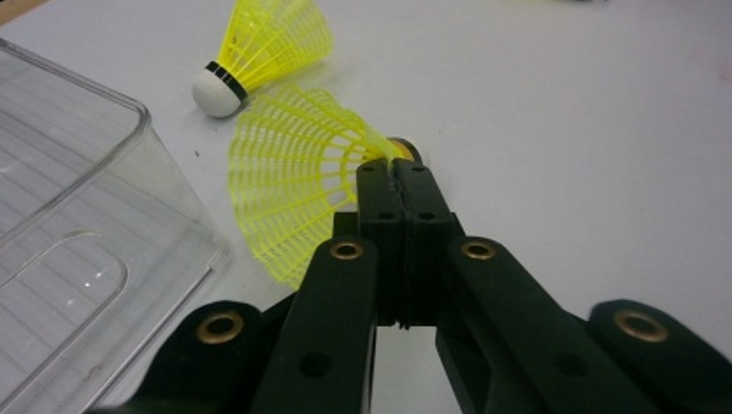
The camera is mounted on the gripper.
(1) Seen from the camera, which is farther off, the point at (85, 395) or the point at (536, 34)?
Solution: point at (536, 34)
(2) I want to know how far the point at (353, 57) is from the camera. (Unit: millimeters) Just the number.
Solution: 253
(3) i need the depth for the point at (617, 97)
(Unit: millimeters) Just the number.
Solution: 218
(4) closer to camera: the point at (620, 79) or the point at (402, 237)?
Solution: point at (402, 237)
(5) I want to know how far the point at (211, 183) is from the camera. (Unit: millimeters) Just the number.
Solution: 195
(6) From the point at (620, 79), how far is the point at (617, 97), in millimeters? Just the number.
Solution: 18
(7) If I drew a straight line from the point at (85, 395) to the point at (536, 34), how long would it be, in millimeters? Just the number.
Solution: 312
